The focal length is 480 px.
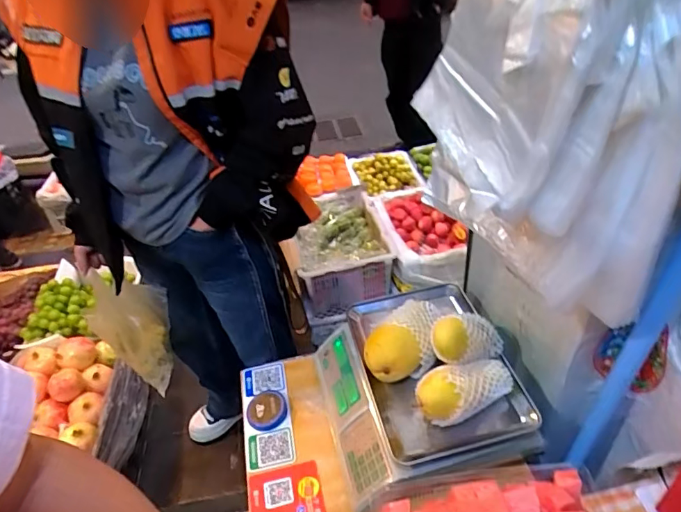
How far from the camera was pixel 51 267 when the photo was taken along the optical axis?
2.039 meters

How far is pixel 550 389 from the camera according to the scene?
0.844 metres

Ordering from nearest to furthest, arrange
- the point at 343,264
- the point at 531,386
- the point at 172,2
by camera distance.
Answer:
the point at 172,2 → the point at 531,386 → the point at 343,264

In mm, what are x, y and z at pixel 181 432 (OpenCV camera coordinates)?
(-560, 618, 1686)

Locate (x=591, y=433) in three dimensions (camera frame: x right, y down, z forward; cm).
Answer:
(43.4, 30.7, 82.9)

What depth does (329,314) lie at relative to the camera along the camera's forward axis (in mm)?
1498

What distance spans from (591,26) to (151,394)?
69.45 inches

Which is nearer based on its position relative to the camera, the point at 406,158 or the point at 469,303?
the point at 469,303

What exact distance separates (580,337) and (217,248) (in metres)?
0.671

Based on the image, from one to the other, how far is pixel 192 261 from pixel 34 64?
443 mm

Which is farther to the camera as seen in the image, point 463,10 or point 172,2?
point 172,2

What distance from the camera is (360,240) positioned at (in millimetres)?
1594

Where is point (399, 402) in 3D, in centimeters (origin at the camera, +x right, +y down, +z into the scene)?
(10.3, 25.4, 83.4)

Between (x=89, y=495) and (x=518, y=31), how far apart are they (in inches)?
22.84

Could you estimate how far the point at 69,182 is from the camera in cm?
93.3

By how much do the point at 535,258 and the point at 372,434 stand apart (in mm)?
399

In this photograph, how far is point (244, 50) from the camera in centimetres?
79.2

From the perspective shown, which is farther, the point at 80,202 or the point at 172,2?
the point at 80,202

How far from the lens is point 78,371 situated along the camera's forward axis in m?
1.449

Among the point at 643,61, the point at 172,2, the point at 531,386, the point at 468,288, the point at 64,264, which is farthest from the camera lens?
the point at 64,264

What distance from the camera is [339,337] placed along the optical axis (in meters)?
0.983

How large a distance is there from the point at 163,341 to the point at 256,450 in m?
0.422

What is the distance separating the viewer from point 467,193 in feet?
2.512
